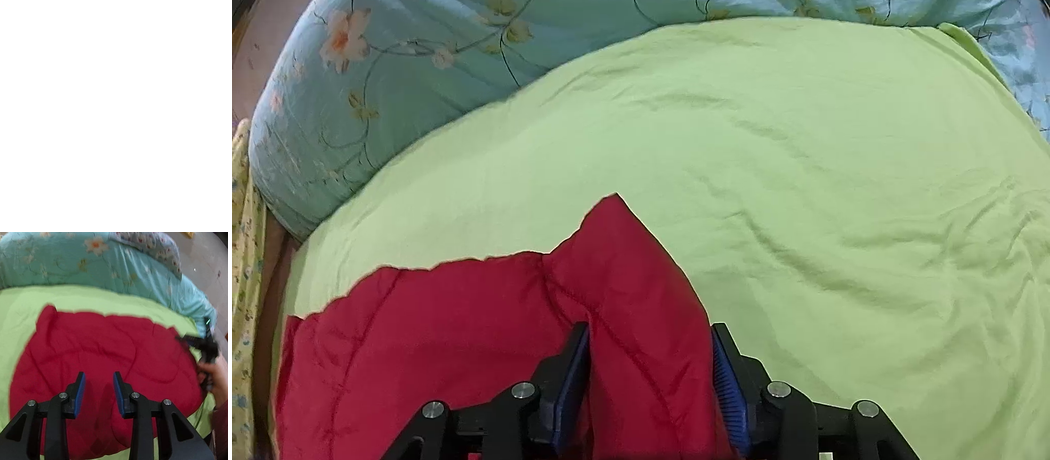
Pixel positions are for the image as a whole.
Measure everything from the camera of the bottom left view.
What is the direct line distance between the spot at <66, 363> and the puffy red jacket at <97, 354>, in centimeters?
Around 5.2 centimeters

how about the puffy red jacket at <97, 354>, is it farther than 9 centimeters from the camera
Yep

For the spot at <133, 259> and the spot at <112, 351>, which is farther from the camera?
The spot at <133, 259>

Between the blue flowered quilt at <62, 268> and the spot at <150, 361>, which is at greater depth?
The blue flowered quilt at <62, 268>

